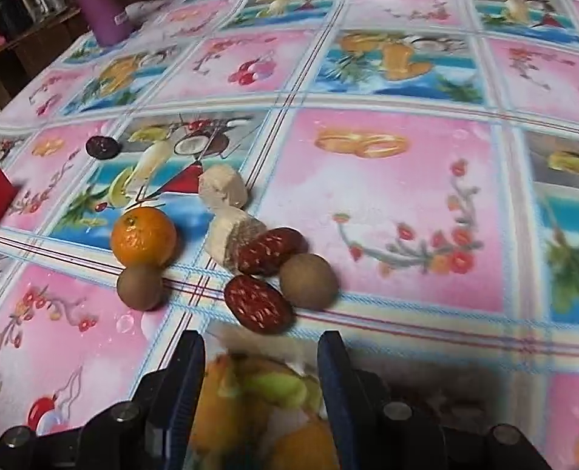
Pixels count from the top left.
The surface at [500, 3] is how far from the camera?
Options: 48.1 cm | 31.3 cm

31.3 cm

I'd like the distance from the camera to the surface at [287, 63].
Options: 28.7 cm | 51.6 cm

28.7 cm

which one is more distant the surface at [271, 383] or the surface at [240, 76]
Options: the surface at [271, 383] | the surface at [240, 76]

the surface at [240, 76]

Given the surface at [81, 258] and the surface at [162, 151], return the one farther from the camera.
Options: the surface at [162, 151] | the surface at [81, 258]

the surface at [162, 151]

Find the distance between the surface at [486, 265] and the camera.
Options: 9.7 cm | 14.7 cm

14.7 cm

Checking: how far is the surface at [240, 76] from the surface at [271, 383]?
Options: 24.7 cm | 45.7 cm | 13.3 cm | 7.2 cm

24.7 cm

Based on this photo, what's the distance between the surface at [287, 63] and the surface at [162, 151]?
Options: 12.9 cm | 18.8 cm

12.9 cm

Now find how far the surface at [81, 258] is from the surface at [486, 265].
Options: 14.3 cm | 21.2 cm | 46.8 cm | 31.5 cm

21.2 cm

